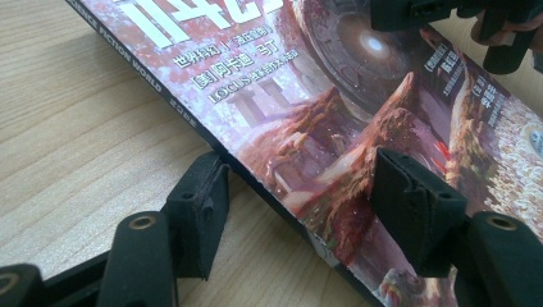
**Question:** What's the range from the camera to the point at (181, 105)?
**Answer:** Around 9 cm.

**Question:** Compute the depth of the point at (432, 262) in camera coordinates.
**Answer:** Around 7 cm.

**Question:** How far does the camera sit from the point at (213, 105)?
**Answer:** Around 9 cm.

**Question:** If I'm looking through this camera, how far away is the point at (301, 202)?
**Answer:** Around 9 cm.

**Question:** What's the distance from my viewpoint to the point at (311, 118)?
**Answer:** Around 11 cm.

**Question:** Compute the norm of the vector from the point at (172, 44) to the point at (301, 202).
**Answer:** Around 7 cm.

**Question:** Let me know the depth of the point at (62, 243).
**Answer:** Around 9 cm.

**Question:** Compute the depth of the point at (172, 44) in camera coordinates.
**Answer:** Around 9 cm.

